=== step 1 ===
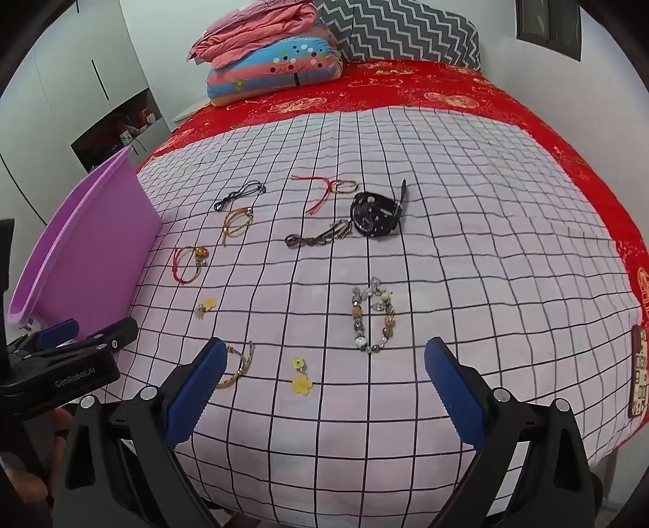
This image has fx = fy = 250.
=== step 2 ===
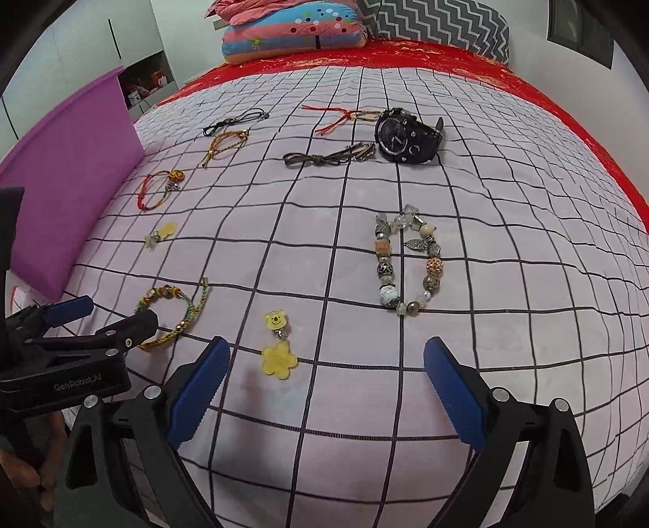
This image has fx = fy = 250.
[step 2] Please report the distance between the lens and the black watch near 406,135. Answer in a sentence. The black watch near 406,135 sits about 19.5 cm away.
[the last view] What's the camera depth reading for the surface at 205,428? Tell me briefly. 11.1 cm from the camera.
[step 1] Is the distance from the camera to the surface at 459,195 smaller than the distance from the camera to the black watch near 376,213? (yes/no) no
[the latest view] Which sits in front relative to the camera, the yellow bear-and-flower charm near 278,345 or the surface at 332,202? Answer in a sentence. The yellow bear-and-flower charm near 278,345 is in front.
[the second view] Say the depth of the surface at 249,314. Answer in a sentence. It's about 14.9 cm away.
